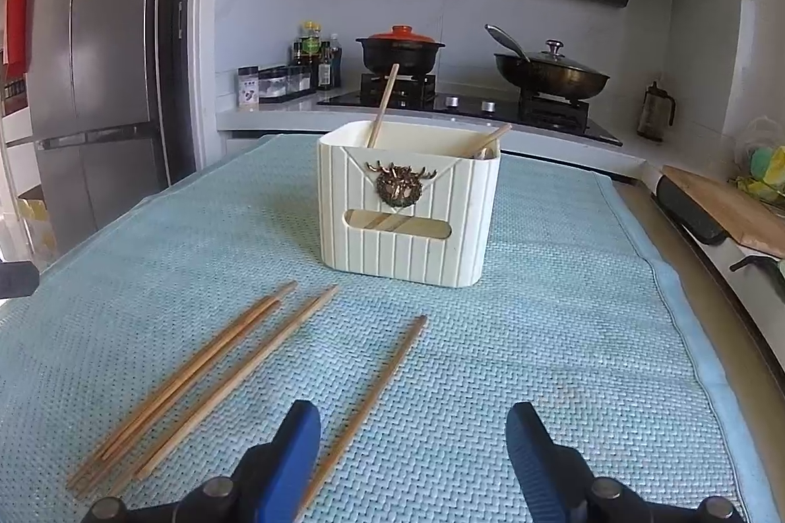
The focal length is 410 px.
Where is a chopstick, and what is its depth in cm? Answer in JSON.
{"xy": [415, 330], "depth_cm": 32.2}
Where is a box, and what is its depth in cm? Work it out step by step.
Location: (404, 208)
Opposite edges: (318, 188), (491, 212)
Apparent size = √((491 - 318)² + (212 - 188)²) = 175 px
True size ≈ 15.6 cm
Depth = focal length · true size / apparent size = 410 · 15.6 / 175 = 36.5 cm
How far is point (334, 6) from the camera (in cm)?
115.0
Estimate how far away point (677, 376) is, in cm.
29.6
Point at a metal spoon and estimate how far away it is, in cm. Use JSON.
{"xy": [496, 32], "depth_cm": 69.7}
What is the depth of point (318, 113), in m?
0.837
